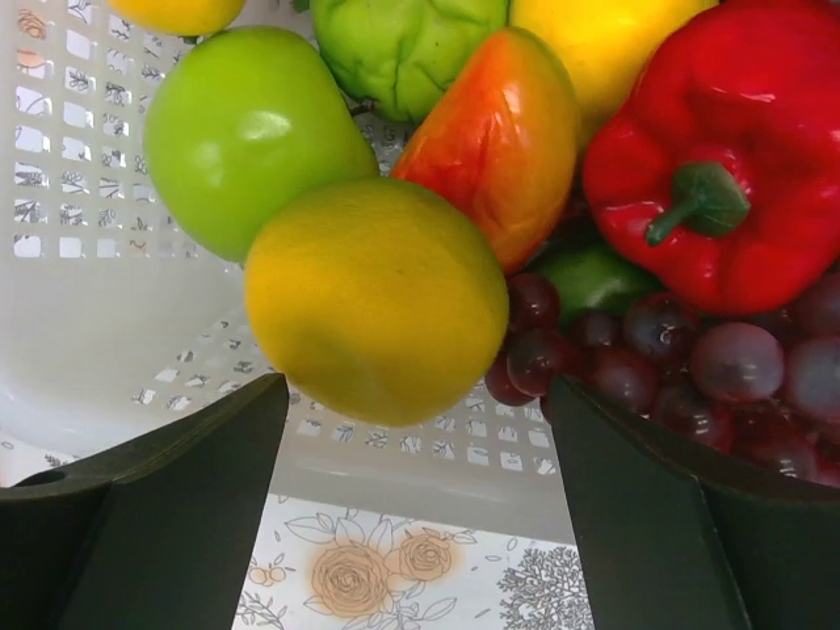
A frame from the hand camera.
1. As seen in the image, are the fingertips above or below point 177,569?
above
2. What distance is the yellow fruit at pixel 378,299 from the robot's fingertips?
~3.8 cm
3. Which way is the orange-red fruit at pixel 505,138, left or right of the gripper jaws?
right
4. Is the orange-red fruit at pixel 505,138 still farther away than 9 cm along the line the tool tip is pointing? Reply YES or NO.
NO
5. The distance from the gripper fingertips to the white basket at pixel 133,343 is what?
~9.5 cm
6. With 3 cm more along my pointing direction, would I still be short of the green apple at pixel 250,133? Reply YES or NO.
YES
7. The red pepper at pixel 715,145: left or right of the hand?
right
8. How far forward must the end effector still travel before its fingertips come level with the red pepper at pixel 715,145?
~3.5 cm
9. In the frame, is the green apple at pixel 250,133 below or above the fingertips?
above
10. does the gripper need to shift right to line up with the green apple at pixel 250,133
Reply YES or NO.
NO
